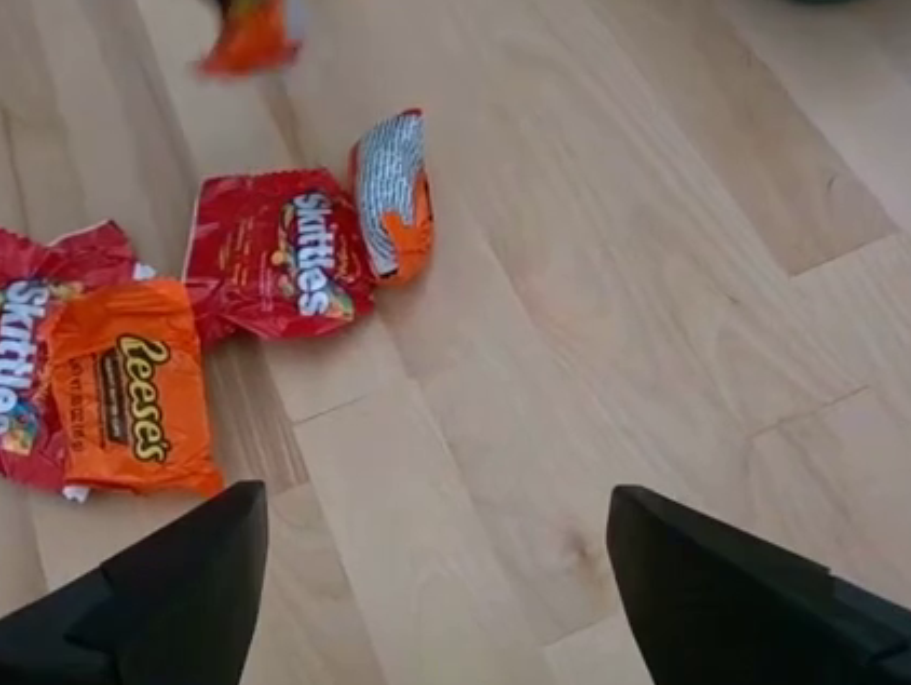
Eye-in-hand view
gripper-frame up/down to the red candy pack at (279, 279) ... Up 4 millimeters.
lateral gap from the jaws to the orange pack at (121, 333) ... Left 96 millimeters.
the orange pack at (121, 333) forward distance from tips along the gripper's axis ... 126 millimeters.
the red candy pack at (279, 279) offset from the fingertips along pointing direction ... 147 millimeters.
